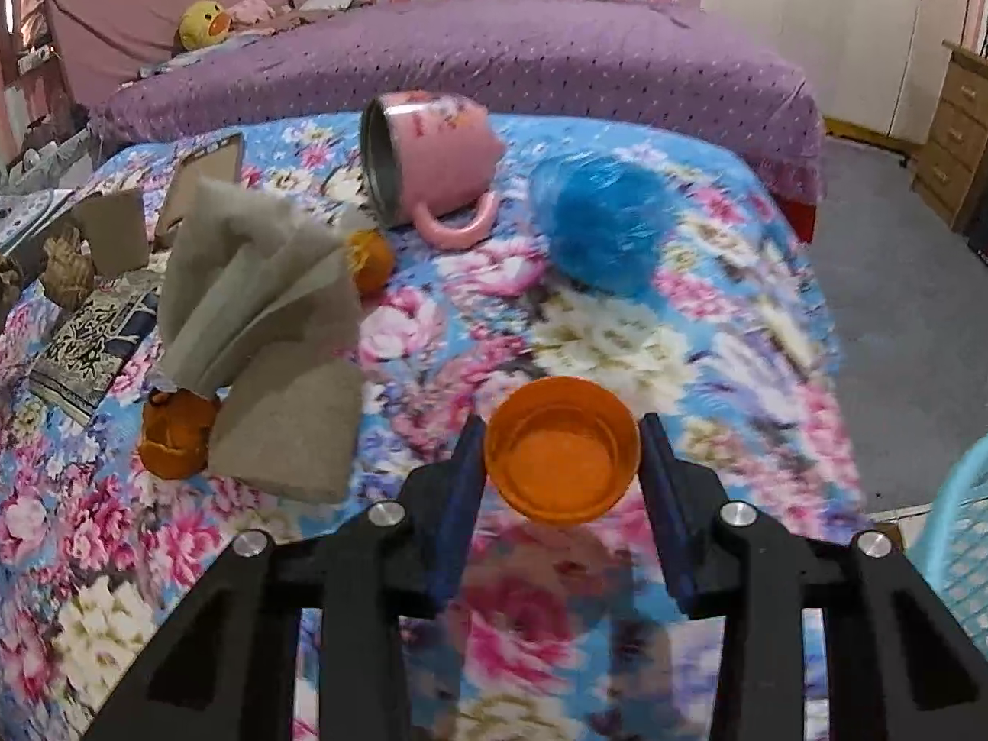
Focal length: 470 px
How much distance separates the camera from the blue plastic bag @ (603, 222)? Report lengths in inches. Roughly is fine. 7in
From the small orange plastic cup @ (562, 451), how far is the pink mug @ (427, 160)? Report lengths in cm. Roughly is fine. 17cm
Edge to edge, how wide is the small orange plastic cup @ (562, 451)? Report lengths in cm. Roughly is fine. 4cm
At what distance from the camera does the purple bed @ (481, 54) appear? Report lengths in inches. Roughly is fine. 32in
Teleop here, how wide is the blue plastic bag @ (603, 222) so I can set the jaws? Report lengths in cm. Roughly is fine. 6cm
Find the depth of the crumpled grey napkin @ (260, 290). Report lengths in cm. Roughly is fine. 13cm
